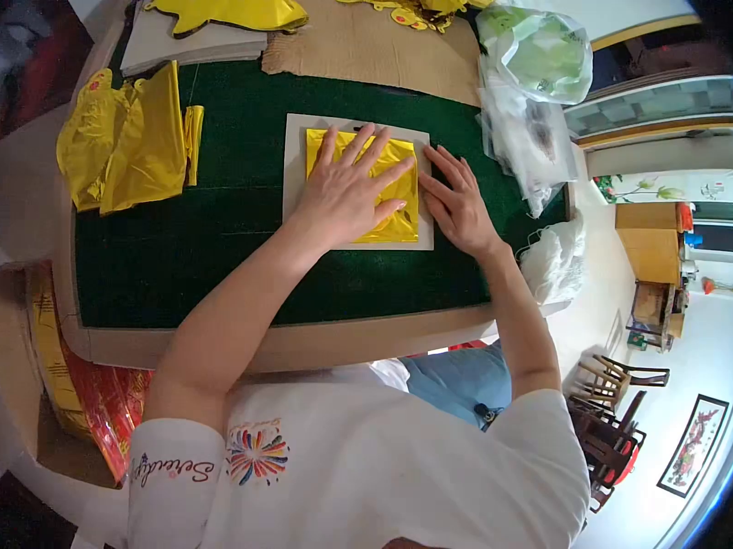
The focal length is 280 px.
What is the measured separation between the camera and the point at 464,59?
1.162 ft

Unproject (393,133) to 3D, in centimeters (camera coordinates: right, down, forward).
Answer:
(3.9, -18.9, 34.4)

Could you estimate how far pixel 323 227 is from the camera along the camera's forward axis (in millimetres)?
268

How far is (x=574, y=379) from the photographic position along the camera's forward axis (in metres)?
2.526

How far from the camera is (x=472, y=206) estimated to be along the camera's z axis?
1.096ft

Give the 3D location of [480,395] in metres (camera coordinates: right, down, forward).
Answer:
(0.280, 0.293, 0.599)

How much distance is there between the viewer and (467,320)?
38.9 cm

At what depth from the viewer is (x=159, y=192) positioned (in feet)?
0.733

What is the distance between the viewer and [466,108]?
36.8 centimetres

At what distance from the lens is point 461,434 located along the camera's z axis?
0.242 meters

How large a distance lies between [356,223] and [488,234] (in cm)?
17.5

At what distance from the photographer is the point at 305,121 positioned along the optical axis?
0.952ft

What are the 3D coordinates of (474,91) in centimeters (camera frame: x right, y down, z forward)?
(18.3, -30.0, 36.8)
